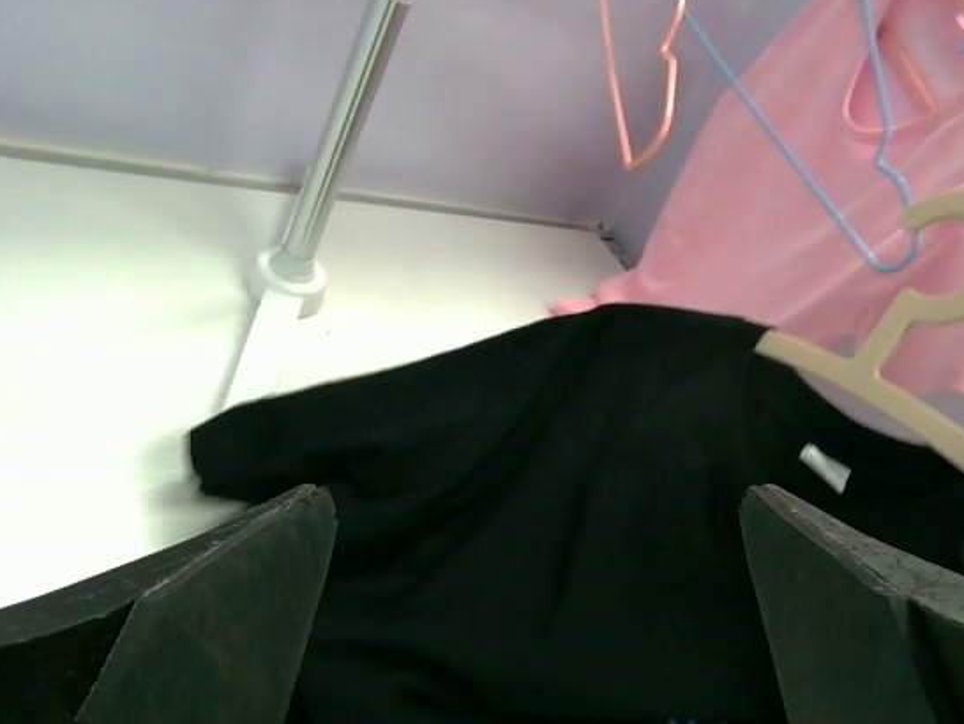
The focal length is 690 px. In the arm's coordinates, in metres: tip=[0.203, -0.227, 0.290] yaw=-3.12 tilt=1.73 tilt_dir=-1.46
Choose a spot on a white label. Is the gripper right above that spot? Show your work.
White label: at (823, 467)
Spot straight below the gripper: below the picture
Error right in the picture ~ 0.215 m
Error up in the picture ~ 0.181 m
Picture right, in the arm's axes = (cos(yaw), sin(yaw)) = (cos(-3.12), sin(-3.12)) = (-1.000, -0.022)
Picture up, in the arm's axes = (-sin(yaw), cos(yaw)) = (0.022, -1.000)
Move = error right * picture right + error up * picture up = 0.215 * (-1.000, -0.022) + 0.181 * (0.022, -1.000) = (-0.211, -0.186) m
New position = tip + move = (0.203, -0.227) + (-0.211, -0.186) = (-0.008, -0.413) m
Length of the move = sqrt((-0.211)**2 + (-0.186)**2) = 0.281 m
Lined up (within 0.02 m)? 0.281 >= 0.02, so no
